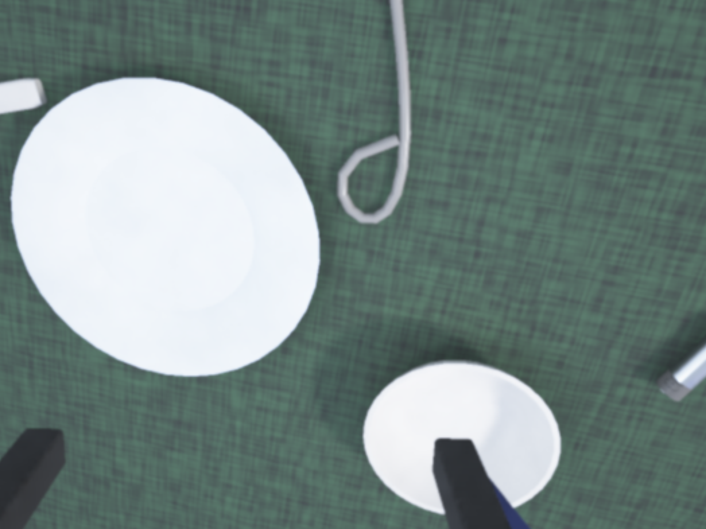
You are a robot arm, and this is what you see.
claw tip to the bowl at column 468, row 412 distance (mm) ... 282
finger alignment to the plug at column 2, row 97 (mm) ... left 165, then up 56
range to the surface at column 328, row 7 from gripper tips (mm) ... 234
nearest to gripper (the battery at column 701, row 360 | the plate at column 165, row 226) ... plate
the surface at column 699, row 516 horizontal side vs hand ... right
